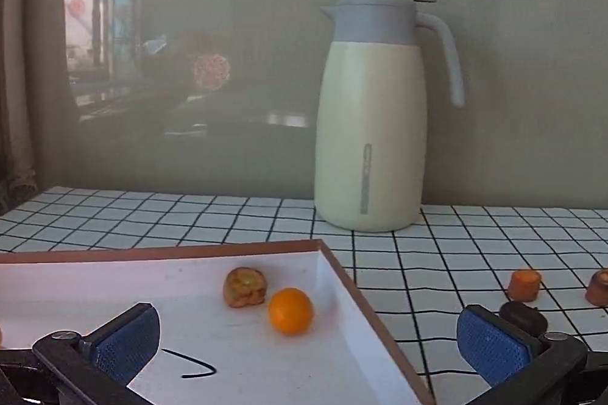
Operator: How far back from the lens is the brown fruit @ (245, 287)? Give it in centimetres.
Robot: It's roughly 35.5 cm from the lens.
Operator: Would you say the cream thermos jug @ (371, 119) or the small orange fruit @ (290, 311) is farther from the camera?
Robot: The more distant is the cream thermos jug.
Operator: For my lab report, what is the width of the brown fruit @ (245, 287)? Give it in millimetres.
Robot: Approximately 35 mm.
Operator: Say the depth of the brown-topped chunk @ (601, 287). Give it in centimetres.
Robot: About 35.2 cm.
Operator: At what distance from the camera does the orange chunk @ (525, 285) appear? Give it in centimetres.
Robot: 36.8 cm from the camera.
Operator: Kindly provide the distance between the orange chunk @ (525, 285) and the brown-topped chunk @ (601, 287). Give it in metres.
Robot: It comes to 0.078 m.
